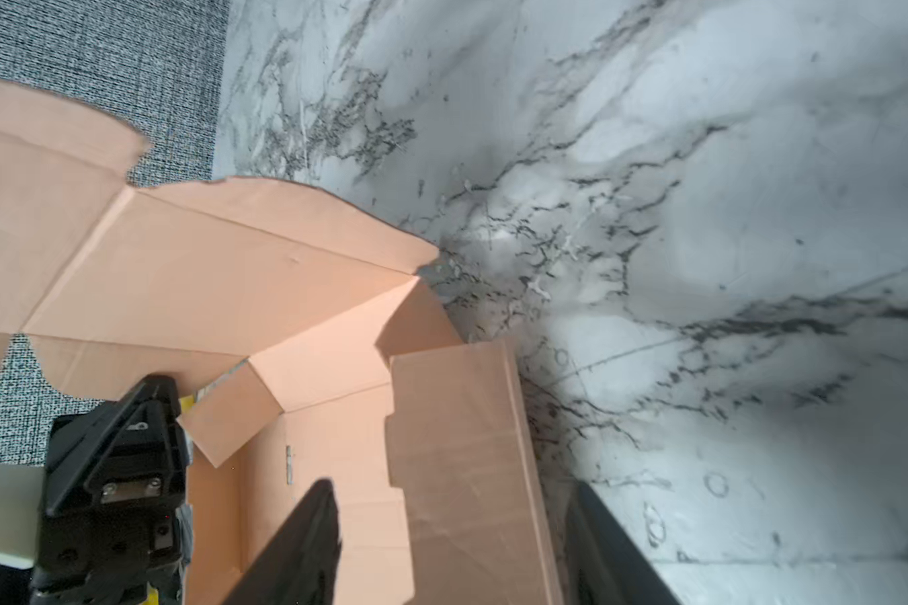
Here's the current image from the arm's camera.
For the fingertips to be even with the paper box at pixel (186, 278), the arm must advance 0.079m.
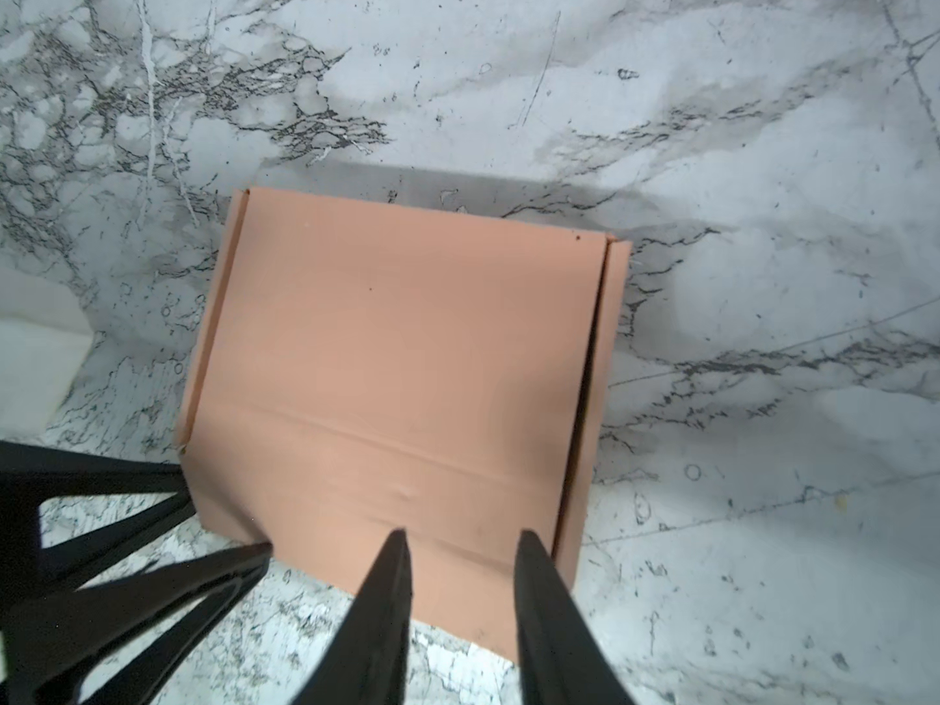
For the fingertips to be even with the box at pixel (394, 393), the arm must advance 0.063m.
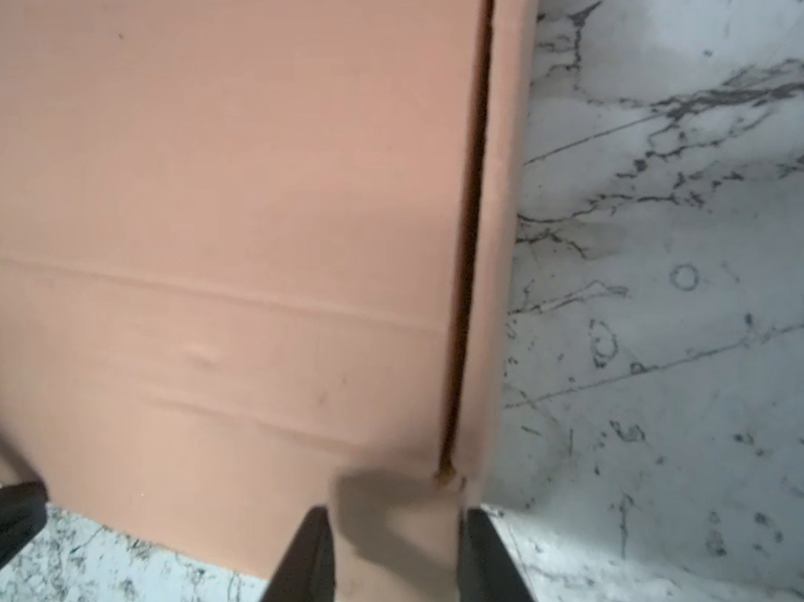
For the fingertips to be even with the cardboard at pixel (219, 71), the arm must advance 0.043m.
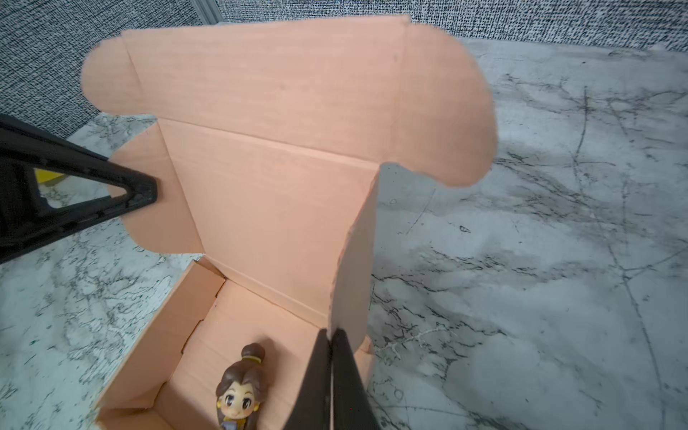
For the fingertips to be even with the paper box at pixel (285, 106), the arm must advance 0.039m.
